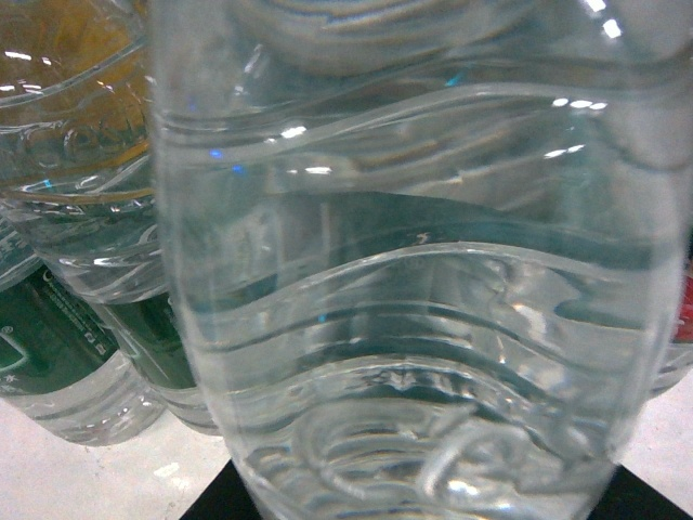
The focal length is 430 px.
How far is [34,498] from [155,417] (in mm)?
70

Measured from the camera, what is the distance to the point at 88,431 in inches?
8.00

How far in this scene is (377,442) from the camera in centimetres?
9.1

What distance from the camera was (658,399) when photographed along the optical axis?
19.4cm

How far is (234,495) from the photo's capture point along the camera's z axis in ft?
0.201

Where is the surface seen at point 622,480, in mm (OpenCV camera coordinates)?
(39, 31, 63)

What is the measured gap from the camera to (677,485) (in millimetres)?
178

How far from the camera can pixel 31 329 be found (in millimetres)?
143

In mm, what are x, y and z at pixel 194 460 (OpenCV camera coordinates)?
(-80, 96, 215)

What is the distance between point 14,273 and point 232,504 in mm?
110

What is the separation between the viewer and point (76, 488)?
0.215 metres

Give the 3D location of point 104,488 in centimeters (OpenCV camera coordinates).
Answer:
(-12.4, 10.8, 21.3)

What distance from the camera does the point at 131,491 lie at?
210 mm

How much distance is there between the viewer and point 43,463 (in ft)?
0.737

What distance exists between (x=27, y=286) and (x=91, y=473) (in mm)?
134
